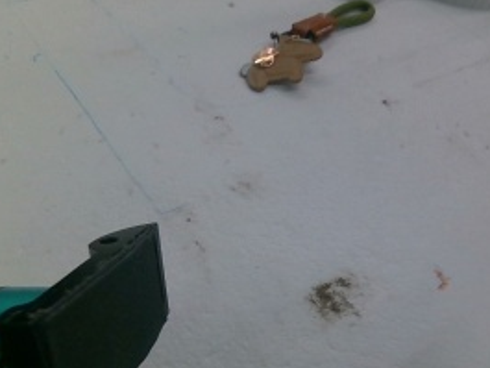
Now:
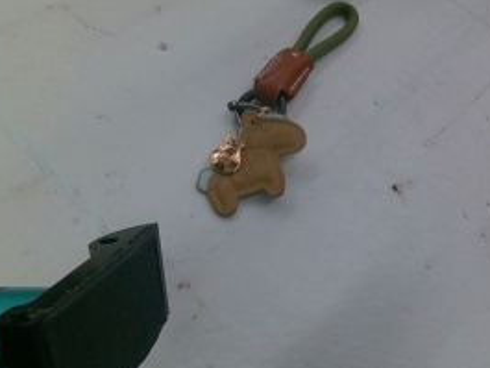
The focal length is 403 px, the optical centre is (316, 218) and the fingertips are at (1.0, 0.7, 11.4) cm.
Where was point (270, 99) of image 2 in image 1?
[301, 34]
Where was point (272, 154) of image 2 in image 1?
[297, 60]
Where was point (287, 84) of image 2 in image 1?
[315, 28]
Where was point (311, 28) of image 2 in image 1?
[340, 10]
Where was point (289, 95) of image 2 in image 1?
[315, 37]
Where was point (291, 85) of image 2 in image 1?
[317, 30]
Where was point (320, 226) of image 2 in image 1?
[324, 109]
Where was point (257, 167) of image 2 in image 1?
[285, 66]
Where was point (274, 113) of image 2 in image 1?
[302, 39]
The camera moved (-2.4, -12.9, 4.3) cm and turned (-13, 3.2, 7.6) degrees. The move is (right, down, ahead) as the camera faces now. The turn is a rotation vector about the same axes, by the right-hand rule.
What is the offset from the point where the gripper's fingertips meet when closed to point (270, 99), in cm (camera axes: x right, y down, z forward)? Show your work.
Same point in image 1: (301, 34)
Lens distortion: small
Without the rotation = (301, 34) rotated by (13, -3.2, -7.6) degrees = (240, -87)
Shift in y = -87 − 99 = -186 px
Pixels from centre = -87 − 218 = -305 px
Depth = (focal length × move down − pixels from centre × move ahead) / shift = (403 × (-12.9) − (-305) × 4.3) / (-186) = (-5198.7 − (-1311.5)) / (-186) = -3887.2 / (-186) = 20.9 cm
Right of the camera = (x − centre x) × depth / focal length = (270 − 316) × 20.9 / 403 = -2.4 cm
Down from the camera = (y − centre y) × depth / focal length = (99 − 218) × 20.9 / 403 = -6.2 cm
From the fingertips = (right, down, depth) − fingertips = (-2.4, -6.2, 20.9) − (1.0, 0.7, 11.4) = (-3.4, -6.9, 9.5) cm
Between the fingers? no
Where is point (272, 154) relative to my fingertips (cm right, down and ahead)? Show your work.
Same point in image 1: (297, 60)
Lens distortion: small
Without the rotation = (297, 60) rotated by (13, -3.2, -7.6) degrees = (240, -53)
Shift in y = -53 − 154 = -207 px
Pixels from centre = -53 − 218 = -271 px
Depth = (focal length × move down − pixels from centre × move ahead) / shift = (403 × (-12.9) − (-271) × 4.3) / (-207) = (-5198.7 − (-1165.3)) / (-207) = -4033.4 / (-207) = 19.5 cm
Right of the camera = (x − centre x) × depth / focal length = (272 − 316) × 19.5 / 403 = -2.1 cm
Down from the camera = (y − centre y) × depth / focal length = (154 − 218) × 19.5 / 403 = -3.1 cm
From the fingertips = (right, down, depth) − fingertips = (-2.1, -3.1, 19.5) − (1.0, 0.7, 11.4) = (-3.1, -3.8, 8.1) cm
Between the fingers? no
